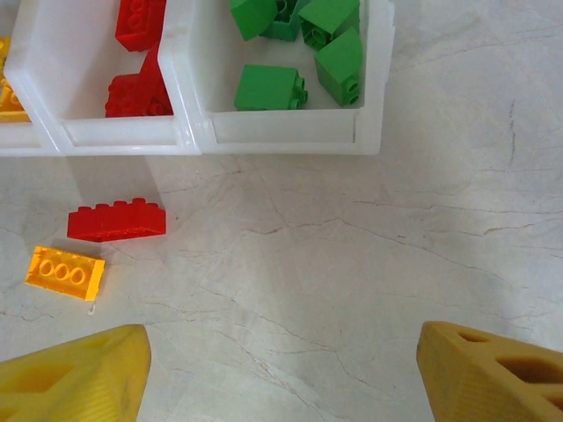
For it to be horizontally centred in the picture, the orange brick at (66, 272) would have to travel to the right.
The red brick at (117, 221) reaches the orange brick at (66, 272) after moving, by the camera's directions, 2.1 inches left, 1.6 inches down and 1.0 inches forward.
